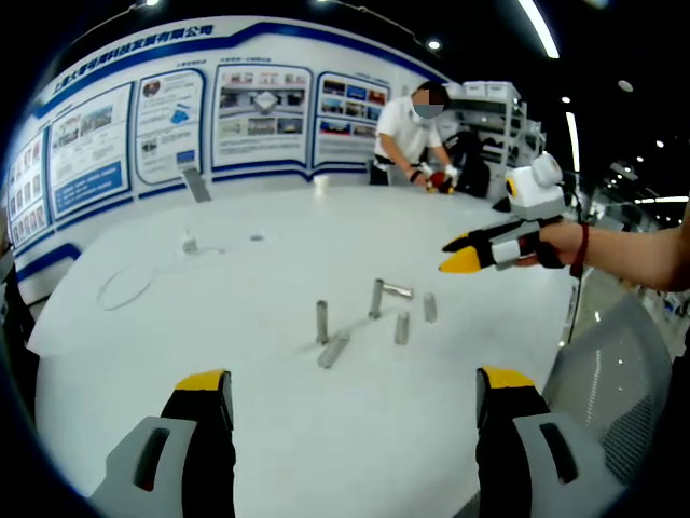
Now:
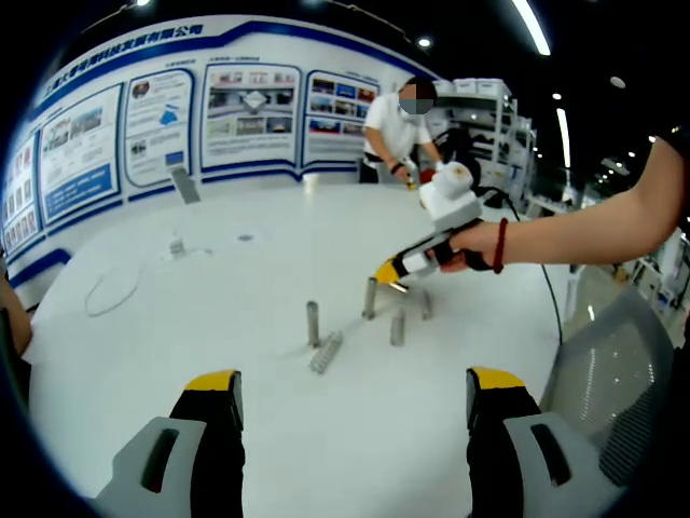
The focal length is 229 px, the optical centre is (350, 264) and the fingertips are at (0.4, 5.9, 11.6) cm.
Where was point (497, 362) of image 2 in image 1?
[503, 362]
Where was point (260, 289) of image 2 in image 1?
[271, 288]
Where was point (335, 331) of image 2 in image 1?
[343, 330]
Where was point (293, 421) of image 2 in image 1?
[299, 414]
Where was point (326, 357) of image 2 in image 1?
[334, 354]
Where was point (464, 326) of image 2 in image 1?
[468, 328]
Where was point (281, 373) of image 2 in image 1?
[288, 370]
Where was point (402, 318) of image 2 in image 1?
[407, 319]
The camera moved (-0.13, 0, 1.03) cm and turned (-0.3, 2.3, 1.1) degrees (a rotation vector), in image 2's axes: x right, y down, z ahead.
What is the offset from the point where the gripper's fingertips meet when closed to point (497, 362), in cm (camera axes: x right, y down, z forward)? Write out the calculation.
Match in image 1: (503, 362)
Lens distortion: too large to triangulate
Estimated depth ≈ 22.3 cm
Right of the camera ≈ 18.3 cm
Down from the camera ≈ 12.1 cm
Offset = (right, down, depth) - fingertips = (18.3, 12.1, 22.3) - (0.4, 5.9, 11.6) = (17.9, 6.2, 10.7) cm
If I closed now, would that point be between the fingertips? no
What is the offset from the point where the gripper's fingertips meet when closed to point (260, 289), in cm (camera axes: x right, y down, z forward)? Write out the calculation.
Match in image 1: (271, 288)
Lens distortion: small
With the camera's turn undone = (271, 288) rotated by (0.3, -2.3, -1.1) degrees = (261, 289)
Parallax in x = 261 - 260 = 1 px, too small to triangulate
Estimated depth ≈ 33.0 cm
Right of the camera ≈ -13.8 cm
Down from the camera ≈ 3.8 cm
Offset = (right, down, depth) - fingertips = (-13.8, 3.8, 33.0) - (0.4, 5.9, 11.6) = (-14.2, -2.1, 21.4) cm
If I closed now, would that point be between the fingertips? no
